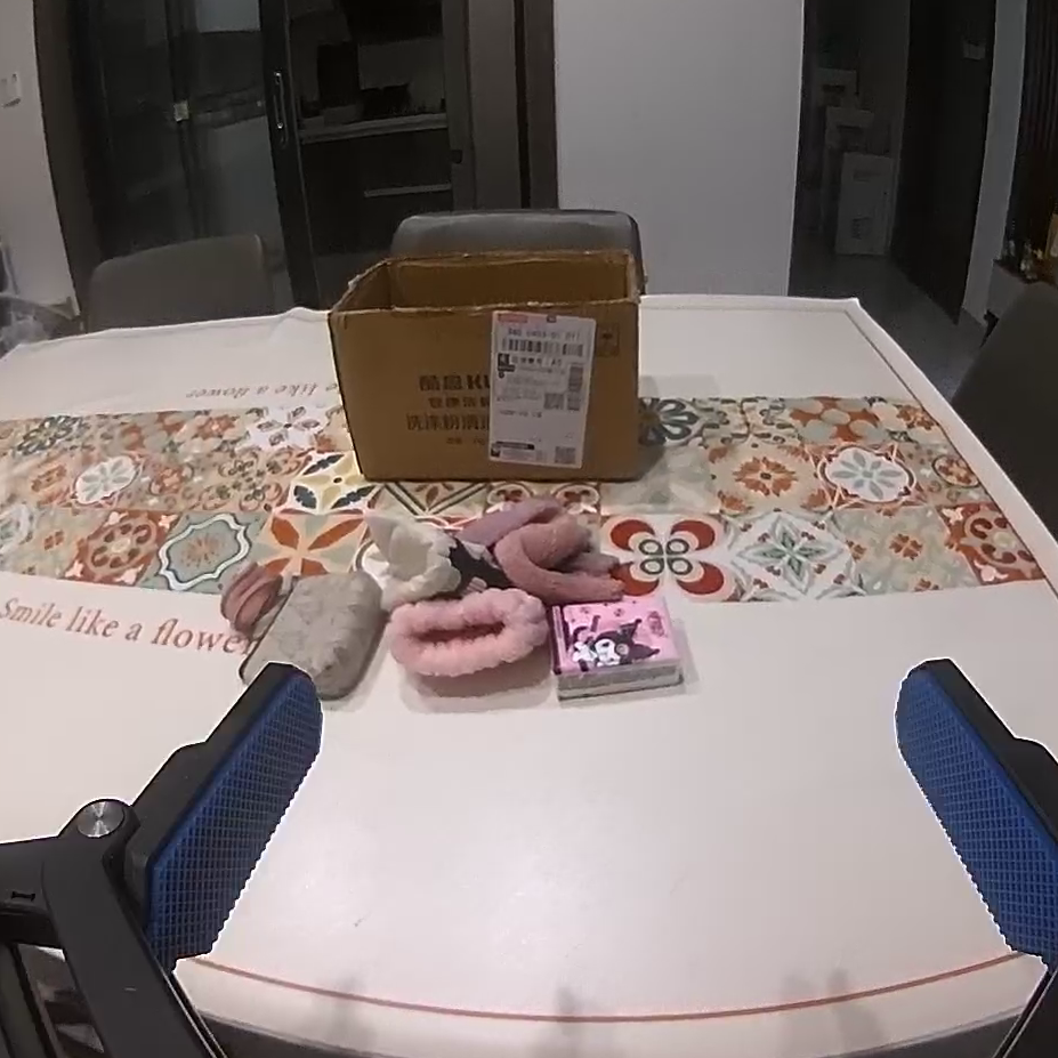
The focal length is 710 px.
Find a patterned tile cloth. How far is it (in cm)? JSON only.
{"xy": [765, 495], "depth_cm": 55.0}
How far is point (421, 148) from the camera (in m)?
3.279
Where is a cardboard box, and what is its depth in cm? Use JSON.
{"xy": [416, 326], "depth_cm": 49.1}
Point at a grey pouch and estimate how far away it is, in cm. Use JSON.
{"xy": [326, 624], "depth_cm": 39.6}
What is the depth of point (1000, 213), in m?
2.373
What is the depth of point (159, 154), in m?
1.628
